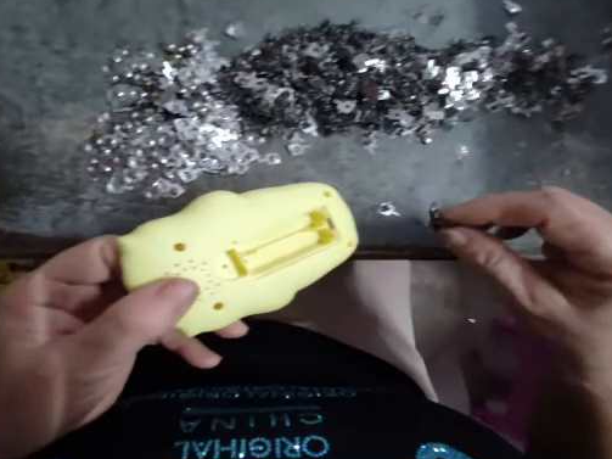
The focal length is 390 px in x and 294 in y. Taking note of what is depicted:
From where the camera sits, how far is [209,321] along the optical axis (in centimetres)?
16.0

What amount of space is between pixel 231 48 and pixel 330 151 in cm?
10.2

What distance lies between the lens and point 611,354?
0.171m

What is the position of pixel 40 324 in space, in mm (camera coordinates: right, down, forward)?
(-101, 48, 142)

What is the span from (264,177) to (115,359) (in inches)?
6.25

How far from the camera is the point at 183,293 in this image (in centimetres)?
14.3

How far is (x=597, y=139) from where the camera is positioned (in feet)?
0.974

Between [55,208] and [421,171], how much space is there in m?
0.225

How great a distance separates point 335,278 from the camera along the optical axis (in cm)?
33.2

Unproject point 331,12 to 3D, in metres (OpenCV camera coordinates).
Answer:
(0.015, -0.181, 0.273)

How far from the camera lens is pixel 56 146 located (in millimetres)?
230

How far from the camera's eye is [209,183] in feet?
0.786

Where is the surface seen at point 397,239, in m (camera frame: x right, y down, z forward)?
(0.059, 0.010, 0.256)

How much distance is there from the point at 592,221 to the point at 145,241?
0.173 m

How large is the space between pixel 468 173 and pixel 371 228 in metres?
0.084

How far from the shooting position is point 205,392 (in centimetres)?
19.4

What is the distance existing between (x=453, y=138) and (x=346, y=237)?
5.31 inches

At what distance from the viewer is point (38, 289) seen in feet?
0.476
